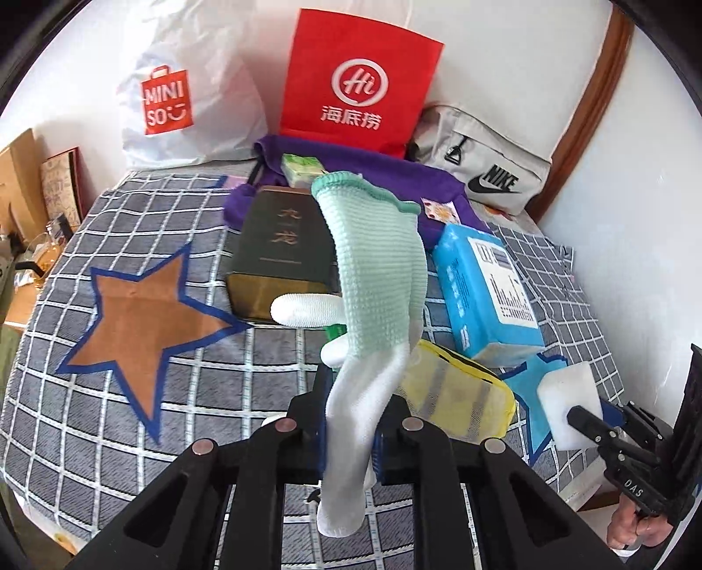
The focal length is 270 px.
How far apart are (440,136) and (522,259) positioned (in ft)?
0.891

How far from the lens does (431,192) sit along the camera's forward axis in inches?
17.02

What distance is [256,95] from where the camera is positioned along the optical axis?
30.4cm

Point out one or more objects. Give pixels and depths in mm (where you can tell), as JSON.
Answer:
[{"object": "green cuff", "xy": [372, 280], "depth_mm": 77}, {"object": "white plastic bag", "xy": [175, 88]}, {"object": "dark green tin", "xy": [280, 250], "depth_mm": 192}]

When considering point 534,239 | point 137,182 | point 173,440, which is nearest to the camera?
point 173,440

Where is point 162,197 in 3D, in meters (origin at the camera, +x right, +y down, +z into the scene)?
(-0.250, -0.146, 0.283)

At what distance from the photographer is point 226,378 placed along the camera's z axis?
0.186 m

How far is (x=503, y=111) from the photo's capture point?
0.434m

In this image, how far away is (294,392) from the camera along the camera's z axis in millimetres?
195

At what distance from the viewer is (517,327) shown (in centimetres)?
21.6

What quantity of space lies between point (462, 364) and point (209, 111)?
42.0 centimetres

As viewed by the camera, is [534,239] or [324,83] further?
[534,239]

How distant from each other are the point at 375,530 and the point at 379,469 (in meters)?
0.142

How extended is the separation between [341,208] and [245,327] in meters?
0.172

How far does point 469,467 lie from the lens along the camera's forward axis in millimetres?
61

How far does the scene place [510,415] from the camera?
18.6cm

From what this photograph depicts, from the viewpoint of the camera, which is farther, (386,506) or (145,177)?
(145,177)

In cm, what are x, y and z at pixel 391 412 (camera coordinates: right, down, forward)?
(1.5, 3.7, 8.6)
